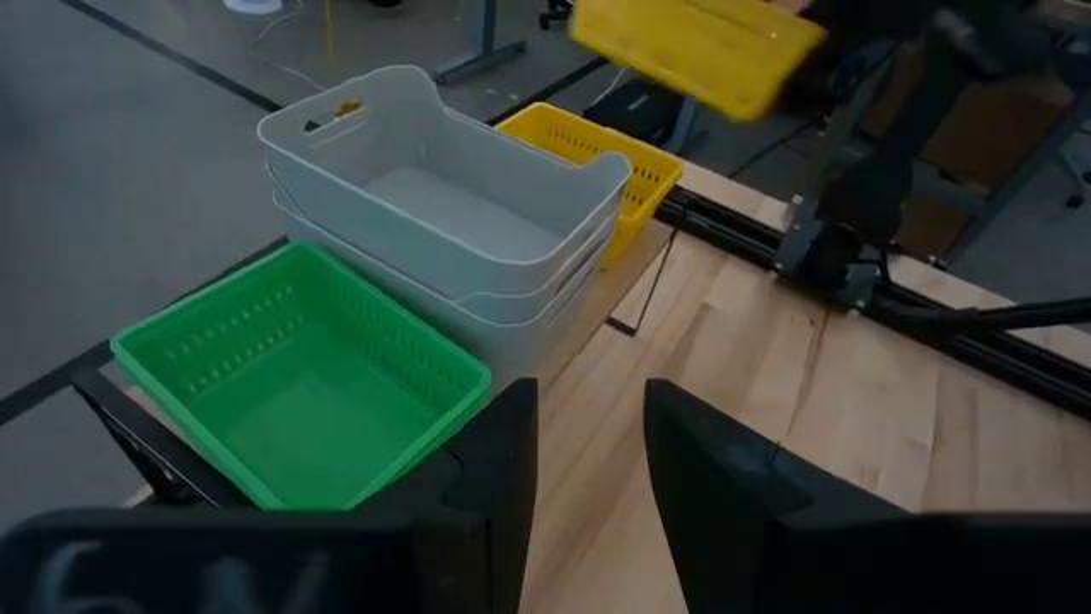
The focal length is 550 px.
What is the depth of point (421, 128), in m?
0.409
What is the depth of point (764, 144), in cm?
288.7
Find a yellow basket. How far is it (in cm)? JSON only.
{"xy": [548, 127], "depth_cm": 52.6}
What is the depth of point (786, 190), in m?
2.561
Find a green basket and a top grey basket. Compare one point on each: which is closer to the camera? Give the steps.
Green basket: at (316, 389), depth ≈ 33.0 cm
Top grey basket: at (449, 198), depth ≈ 41.3 cm
Compare the depths: 33.0 < 41.3
Closer: green basket
